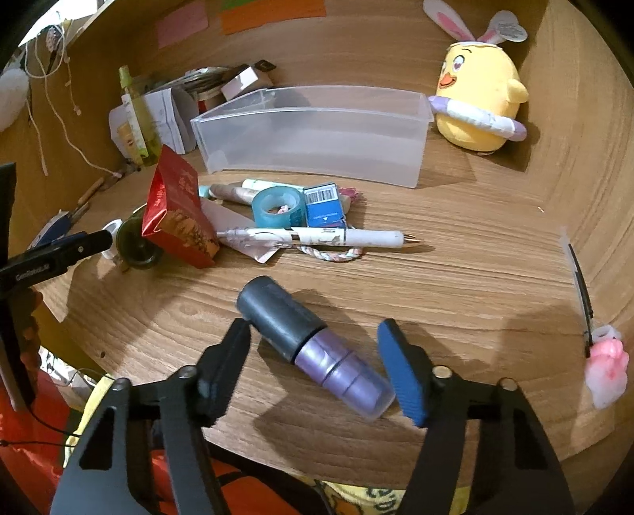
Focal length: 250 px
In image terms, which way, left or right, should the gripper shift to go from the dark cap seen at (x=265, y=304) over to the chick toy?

right

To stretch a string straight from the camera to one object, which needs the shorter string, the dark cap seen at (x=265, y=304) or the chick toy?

the dark cap

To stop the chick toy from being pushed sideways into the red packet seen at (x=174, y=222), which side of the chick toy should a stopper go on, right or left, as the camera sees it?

left

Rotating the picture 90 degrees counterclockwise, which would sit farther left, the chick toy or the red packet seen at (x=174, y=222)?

the chick toy

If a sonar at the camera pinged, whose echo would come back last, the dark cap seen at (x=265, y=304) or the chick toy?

the chick toy

